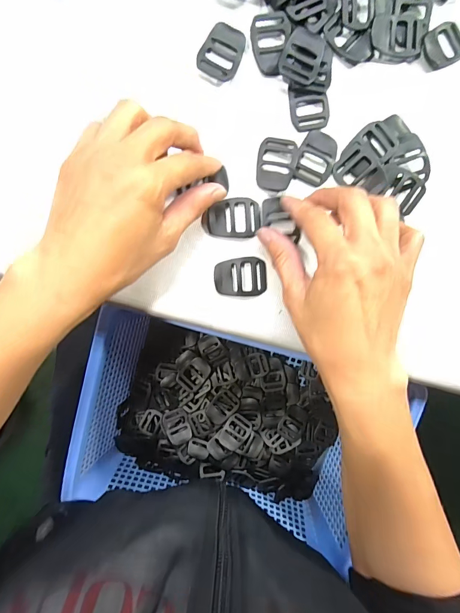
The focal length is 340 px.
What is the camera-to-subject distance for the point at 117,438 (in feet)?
1.363

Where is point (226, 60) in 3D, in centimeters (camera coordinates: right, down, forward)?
(-0.2, -17.7, 24.8)

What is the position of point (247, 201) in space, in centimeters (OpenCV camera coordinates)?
(1.2, -7.7, 25.2)

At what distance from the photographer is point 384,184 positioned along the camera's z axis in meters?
0.254

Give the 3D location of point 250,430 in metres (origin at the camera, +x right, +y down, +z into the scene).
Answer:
(0.024, 0.143, 0.395)

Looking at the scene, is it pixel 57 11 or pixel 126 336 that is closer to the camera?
pixel 126 336

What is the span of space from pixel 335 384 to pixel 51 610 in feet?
0.610

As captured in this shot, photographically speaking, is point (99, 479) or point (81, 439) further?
point (99, 479)

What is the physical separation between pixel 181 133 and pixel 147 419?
0.309 metres

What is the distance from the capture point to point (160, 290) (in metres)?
0.256

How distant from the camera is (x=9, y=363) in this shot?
0.195m

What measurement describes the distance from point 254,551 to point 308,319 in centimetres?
16.8

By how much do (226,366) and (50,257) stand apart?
25.2cm

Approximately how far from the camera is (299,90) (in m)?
0.252

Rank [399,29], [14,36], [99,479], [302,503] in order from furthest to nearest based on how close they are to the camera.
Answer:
[14,36] > [302,503] > [99,479] > [399,29]

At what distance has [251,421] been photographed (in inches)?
15.92

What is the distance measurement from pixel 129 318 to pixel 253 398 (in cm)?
16.6

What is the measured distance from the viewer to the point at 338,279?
19.3 cm

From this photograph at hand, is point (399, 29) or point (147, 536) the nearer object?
point (147, 536)

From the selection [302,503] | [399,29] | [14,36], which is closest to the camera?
[399,29]

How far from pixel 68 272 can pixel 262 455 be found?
317mm

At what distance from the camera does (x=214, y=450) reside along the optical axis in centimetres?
39.4

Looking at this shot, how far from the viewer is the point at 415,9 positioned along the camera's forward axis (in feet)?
0.848
